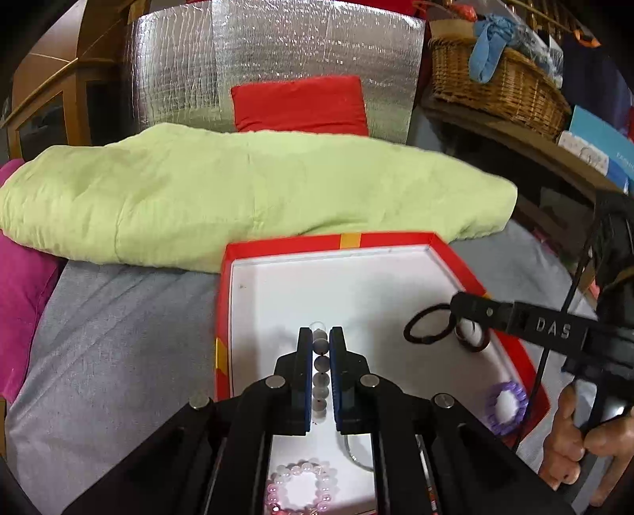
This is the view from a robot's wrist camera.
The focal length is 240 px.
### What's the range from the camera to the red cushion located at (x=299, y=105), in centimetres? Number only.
59.6

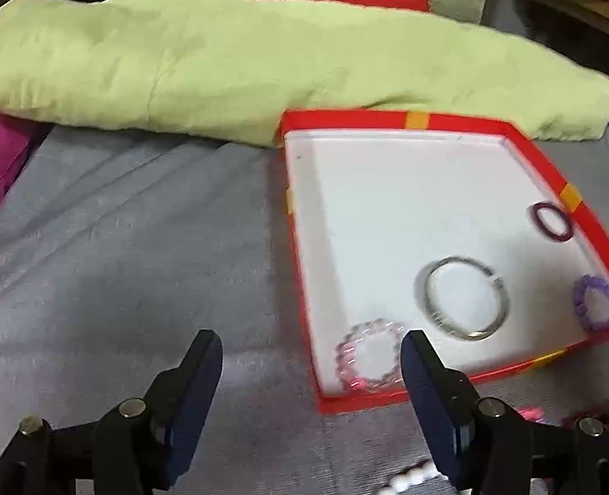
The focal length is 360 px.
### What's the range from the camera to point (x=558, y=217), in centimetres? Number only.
28.4

